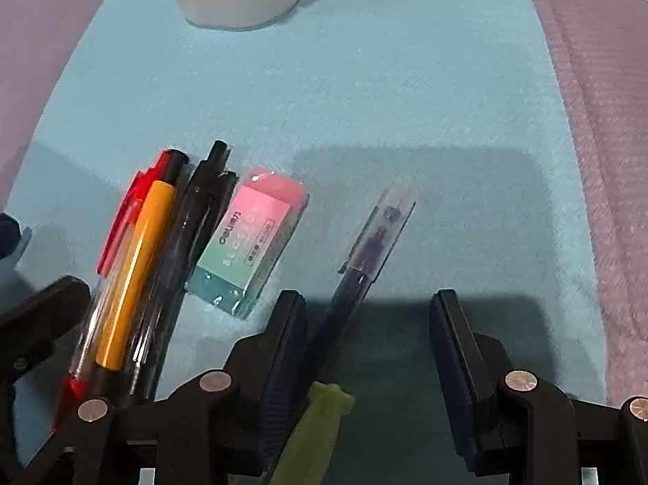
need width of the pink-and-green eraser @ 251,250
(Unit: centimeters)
Around 2.2cm, I'd say.
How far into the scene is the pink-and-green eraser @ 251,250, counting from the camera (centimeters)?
It's roughly 12.3cm from the lens.
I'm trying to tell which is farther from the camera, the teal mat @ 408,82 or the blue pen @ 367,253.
Probably the teal mat.
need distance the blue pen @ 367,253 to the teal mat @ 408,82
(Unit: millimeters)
Roughly 73mm.
